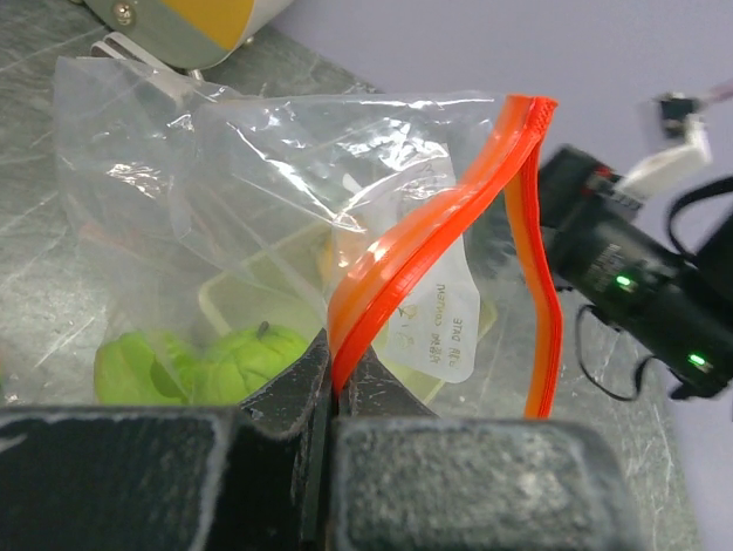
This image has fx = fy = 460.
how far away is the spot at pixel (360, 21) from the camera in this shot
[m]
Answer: 0.663m
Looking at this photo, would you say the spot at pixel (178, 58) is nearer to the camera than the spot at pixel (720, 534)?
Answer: Yes
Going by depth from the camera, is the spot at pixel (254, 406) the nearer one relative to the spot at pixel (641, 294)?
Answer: Yes
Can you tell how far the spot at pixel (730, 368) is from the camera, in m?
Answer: 0.256m
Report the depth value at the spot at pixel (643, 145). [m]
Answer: 0.796m
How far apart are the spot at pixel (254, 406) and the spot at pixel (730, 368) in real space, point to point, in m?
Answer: 0.287m
